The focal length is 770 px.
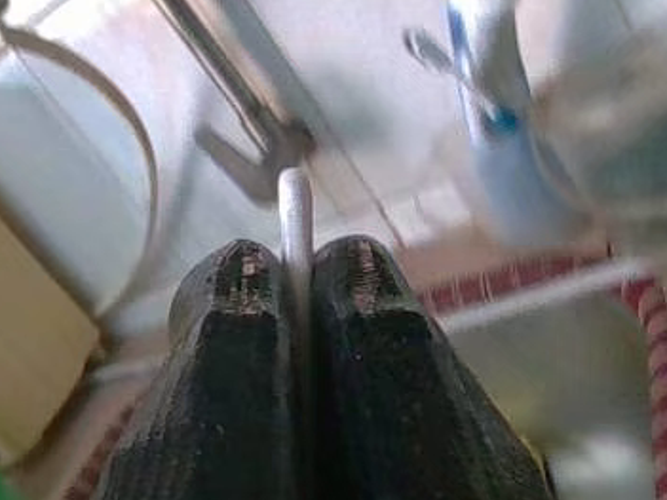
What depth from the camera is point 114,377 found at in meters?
0.67

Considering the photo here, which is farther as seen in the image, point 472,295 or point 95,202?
point 95,202

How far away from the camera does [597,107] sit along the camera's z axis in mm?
383

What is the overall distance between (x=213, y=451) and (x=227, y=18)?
48.2 cm

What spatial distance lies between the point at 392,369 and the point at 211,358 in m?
0.02

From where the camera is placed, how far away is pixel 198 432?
0.06 meters

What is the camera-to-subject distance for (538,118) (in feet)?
1.37

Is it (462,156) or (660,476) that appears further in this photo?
(462,156)

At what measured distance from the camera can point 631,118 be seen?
367 mm

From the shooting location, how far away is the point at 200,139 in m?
0.49

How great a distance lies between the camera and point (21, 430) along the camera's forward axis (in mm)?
603

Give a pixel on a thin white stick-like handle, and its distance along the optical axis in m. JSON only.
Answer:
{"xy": [291, 211], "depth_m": 0.103}

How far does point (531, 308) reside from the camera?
449mm

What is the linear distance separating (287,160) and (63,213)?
0.27 m

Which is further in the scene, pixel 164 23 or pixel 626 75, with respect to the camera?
pixel 164 23

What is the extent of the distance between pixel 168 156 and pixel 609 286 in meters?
0.34

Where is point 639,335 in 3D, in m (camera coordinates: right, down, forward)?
(0.152, 0.043, 0.405)

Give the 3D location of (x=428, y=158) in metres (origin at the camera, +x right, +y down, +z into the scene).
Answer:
(0.064, -0.062, 0.529)
